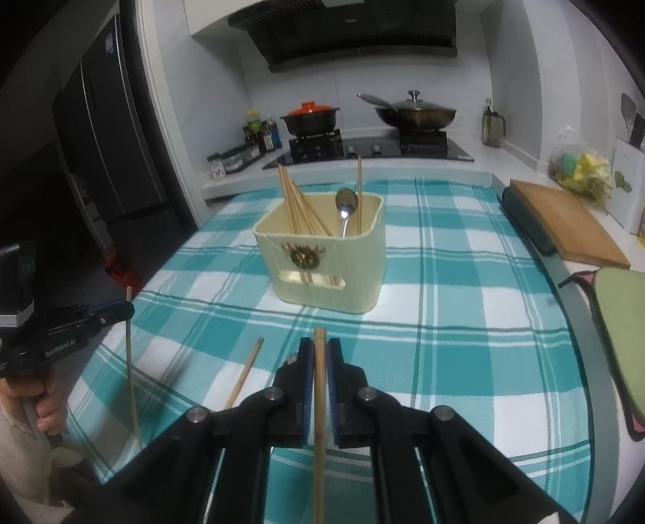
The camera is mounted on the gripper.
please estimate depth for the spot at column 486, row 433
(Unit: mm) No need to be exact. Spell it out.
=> one hundred seventy-four millimetres
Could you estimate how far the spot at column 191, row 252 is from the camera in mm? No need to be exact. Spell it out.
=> five hundred seventy-five millimetres
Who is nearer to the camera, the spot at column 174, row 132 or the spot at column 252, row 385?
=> the spot at column 252, row 385
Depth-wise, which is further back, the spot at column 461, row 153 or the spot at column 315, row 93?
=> the spot at column 315, row 93
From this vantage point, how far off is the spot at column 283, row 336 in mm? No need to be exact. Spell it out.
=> three hundred thirty-one millimetres
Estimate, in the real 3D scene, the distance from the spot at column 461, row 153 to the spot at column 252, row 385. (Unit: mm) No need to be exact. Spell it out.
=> eight hundred ninety-nine millimetres
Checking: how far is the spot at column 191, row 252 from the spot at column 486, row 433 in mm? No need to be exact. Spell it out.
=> six hundred seventy-nine millimetres
